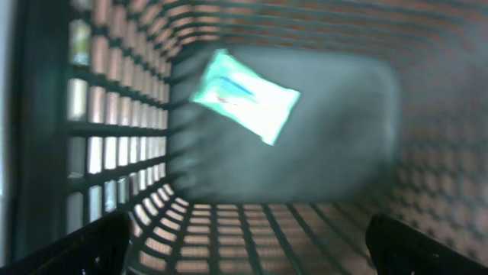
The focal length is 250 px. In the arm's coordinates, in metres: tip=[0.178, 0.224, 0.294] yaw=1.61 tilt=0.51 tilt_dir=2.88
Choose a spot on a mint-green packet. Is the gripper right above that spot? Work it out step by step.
Mint-green packet: at (241, 95)
Where the gripper would land: (214, 165)
Gap right in the image ≈ 0.037 m
Gap up in the image ≈ 0.101 m
Image right, in the arm's axes = (cos(yaw), sin(yaw)) = (cos(1.61), sin(1.61)) = (-0.039, 0.999)
Image up, in the arm's axes = (-sin(yaw), cos(yaw)) = (-0.999, -0.039)
Move = gap right × image right + gap up × image up = 0.037 × (-0.039, 0.999) + 0.101 × (-0.999, -0.039) = (-0.102, 0.033) m
Goal = tip + move = (0.178, 0.224) + (-0.102, 0.033) = (0.076, 0.257) m
Distance to move = √((-0.102)² + 0.033²) = 0.107 m
Lined up (within 0.02 m)? 0.107 ≥ 0.02, so no
